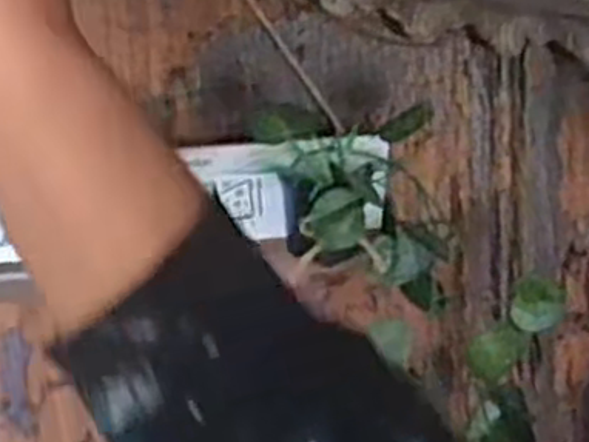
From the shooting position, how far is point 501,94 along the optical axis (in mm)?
570

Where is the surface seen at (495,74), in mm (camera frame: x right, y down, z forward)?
(111, -81, 564)

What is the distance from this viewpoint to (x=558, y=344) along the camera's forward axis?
625 mm

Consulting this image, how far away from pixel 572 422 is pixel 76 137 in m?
0.460

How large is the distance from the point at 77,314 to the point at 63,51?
7.3 cm

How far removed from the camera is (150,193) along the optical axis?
10.86 inches

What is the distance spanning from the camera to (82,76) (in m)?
0.268

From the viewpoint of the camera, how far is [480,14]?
42.7 centimetres

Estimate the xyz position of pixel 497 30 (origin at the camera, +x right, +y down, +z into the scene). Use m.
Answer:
(0.086, -0.081, 0.431)

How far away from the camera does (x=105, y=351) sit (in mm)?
285

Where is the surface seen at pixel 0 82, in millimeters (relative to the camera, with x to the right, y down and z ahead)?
(-77, -36, 263)

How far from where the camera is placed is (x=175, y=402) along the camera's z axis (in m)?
0.284

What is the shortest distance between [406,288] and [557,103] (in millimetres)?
135

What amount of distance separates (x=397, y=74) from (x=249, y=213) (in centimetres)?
10.9

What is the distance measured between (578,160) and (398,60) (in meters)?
0.128

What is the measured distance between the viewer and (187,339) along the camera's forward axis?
279mm

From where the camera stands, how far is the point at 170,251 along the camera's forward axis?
27.8cm
